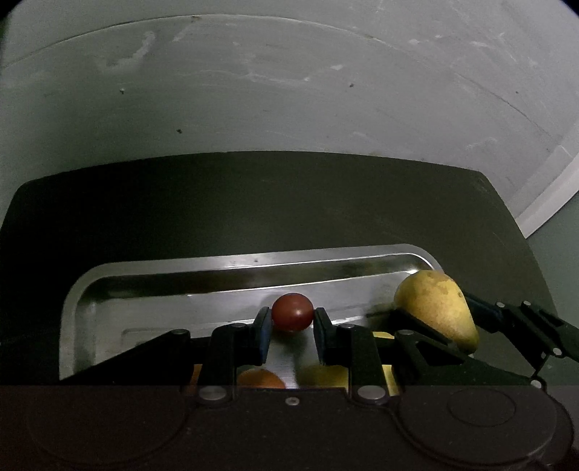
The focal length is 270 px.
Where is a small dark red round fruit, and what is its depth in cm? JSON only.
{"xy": [292, 312], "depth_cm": 14.5}
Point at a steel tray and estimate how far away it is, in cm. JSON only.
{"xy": [78, 290], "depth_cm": 13.0}
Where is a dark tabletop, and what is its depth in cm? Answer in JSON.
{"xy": [253, 203], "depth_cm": 21.0}
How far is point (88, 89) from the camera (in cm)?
14.5
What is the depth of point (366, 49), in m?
0.180
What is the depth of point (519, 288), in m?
0.239
